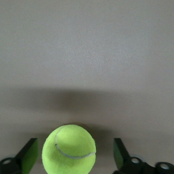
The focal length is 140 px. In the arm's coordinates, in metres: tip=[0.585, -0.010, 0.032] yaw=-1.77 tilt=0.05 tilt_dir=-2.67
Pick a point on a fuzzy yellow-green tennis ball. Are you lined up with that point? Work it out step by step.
Fuzzy yellow-green tennis ball: at (68, 149)
Spot straight below the gripper: (76, 141)
Offset right in the image ≈ -0.008 m
Offset up in the image ≈ -0.002 m
Image right, in the arm's axes = (cos(yaw), sin(yaw)) = (cos(-1.77), sin(-1.77)) = (-0.198, -0.980)
Image up, in the arm's axes = (-sin(yaw), cos(yaw)) = (0.980, -0.198)
Move = offset right × image right + offset up × image up = -0.008 × (-0.198, -0.980) + (-0.002) × (0.980, -0.198) = (0.000, 0.008) m
New position = tip + move = (0.585, -0.010) + (0.000, 0.008) = (0.585, -0.002) m
Length of the move = √(0.000² + 0.008²) = 0.008 m
Lined up (within 0.02 m)? 0.008 < 0.02, so yes
